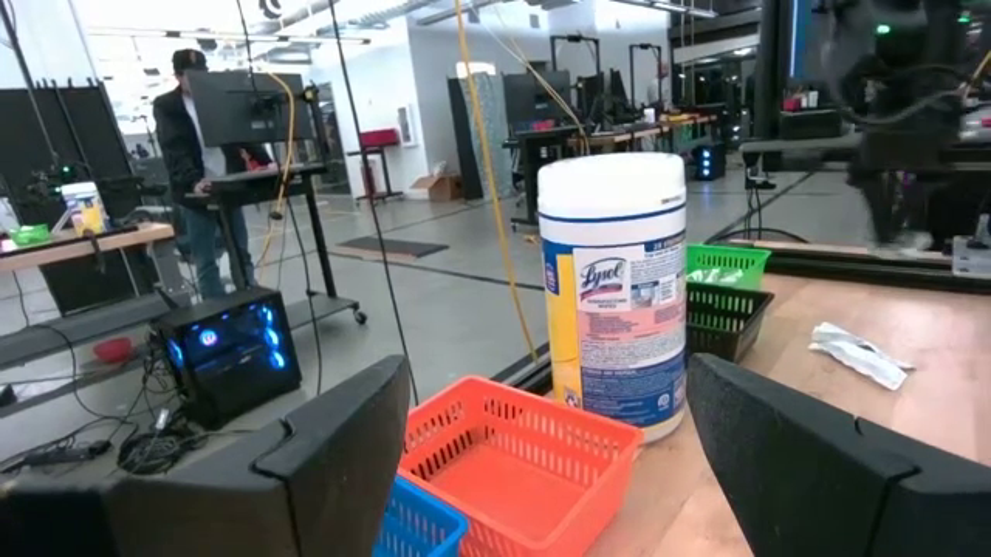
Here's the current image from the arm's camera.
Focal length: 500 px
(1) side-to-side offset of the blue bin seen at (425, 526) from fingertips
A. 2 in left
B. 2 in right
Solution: A
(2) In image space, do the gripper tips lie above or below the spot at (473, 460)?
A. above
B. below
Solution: A
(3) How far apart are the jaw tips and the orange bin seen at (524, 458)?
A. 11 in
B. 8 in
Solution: A
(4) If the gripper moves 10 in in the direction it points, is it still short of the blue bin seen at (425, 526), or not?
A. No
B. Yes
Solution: A
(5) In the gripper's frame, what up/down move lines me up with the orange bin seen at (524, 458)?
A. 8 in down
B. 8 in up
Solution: A
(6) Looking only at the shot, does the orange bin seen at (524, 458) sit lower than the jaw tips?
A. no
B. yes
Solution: B
